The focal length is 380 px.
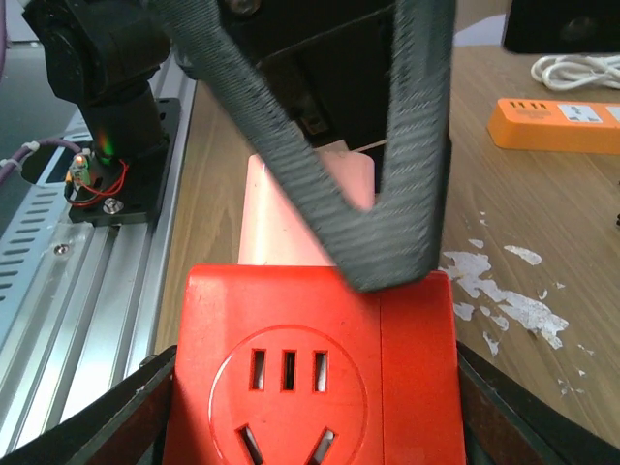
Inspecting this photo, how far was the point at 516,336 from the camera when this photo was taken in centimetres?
24.1

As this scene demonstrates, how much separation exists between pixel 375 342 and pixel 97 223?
294 mm

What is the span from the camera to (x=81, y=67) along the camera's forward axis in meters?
0.261

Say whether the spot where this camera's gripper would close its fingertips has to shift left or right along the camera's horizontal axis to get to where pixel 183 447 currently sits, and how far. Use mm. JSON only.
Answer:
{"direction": "left", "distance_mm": 25}

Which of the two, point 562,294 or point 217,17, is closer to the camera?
point 217,17

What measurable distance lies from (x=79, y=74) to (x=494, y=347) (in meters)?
0.336

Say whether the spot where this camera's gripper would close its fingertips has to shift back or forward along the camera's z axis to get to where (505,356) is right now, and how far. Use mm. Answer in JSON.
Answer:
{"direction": "forward", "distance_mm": 136}

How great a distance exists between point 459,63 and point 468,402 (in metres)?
0.568

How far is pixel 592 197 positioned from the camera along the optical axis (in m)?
0.338

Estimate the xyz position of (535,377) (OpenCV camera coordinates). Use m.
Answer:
(0.133, 0.085, 0.223)

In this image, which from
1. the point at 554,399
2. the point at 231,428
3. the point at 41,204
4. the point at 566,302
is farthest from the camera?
the point at 41,204

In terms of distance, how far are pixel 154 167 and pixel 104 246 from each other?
0.294 feet

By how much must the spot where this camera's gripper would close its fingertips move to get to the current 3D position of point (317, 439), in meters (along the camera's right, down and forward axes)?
(0.001, 0.006, -0.024)

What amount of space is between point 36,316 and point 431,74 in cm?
28.4

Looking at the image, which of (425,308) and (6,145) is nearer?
(425,308)

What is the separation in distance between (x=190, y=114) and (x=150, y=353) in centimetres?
29.1

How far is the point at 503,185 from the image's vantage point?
34.8 cm

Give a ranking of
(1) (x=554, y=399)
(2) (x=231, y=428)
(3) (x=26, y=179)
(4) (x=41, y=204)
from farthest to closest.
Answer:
(3) (x=26, y=179) > (4) (x=41, y=204) > (1) (x=554, y=399) > (2) (x=231, y=428)

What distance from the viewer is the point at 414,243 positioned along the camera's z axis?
68mm

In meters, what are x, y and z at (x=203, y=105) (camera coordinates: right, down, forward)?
(-0.127, -0.153, 0.447)

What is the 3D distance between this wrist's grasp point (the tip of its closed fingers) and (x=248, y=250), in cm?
3.5

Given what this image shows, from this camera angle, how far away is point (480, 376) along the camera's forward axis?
77mm

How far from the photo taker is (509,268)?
0.918 feet

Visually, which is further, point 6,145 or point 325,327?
point 6,145

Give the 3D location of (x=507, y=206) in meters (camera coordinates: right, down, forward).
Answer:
(0.170, -0.024, 0.328)

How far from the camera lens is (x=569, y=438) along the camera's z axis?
0.056 metres

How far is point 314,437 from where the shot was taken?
2.82 inches
